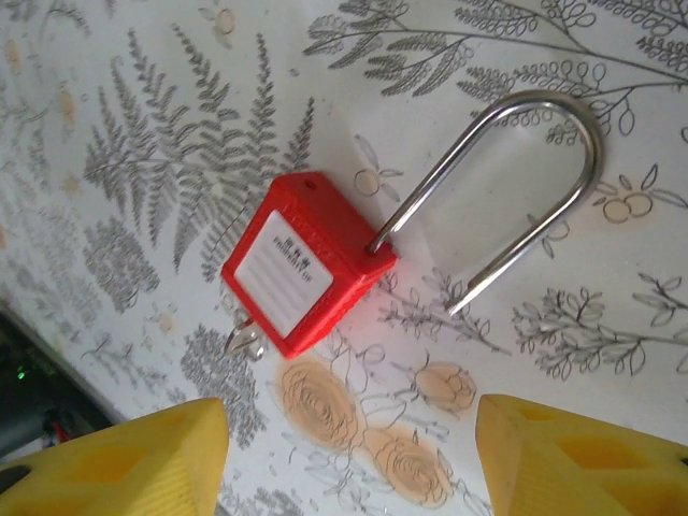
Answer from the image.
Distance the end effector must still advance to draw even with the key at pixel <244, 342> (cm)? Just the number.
7.6
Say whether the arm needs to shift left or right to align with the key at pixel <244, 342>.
left
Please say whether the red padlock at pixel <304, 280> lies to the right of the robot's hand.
No
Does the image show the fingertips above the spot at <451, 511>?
Yes
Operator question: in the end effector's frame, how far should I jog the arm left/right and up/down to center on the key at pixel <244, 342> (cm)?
4.4 to the left, then 3.5 down
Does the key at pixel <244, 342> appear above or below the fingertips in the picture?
Above
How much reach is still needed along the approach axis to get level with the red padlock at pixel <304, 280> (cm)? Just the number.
3.6
